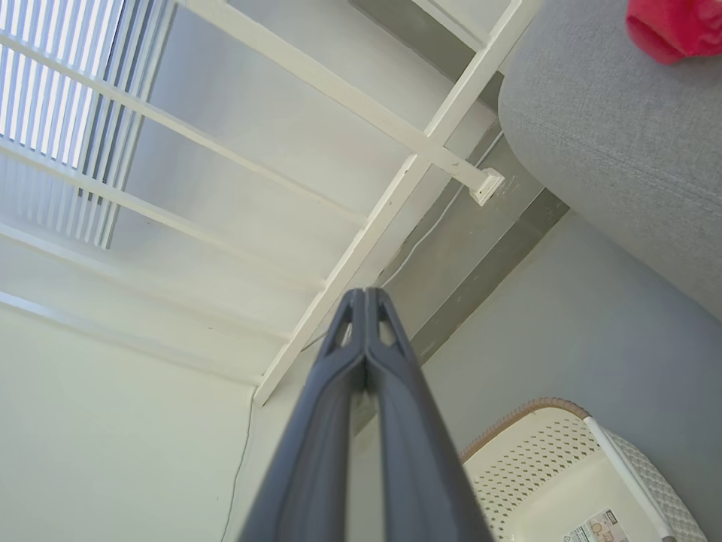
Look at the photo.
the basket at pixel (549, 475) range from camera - 48.4 centimetres
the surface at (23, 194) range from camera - 79.3 centimetres
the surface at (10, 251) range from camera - 82.8 centimetres
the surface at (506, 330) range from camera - 63.0 centimetres
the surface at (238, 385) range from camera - 106.9 centimetres
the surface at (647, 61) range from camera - 20.2 centimetres
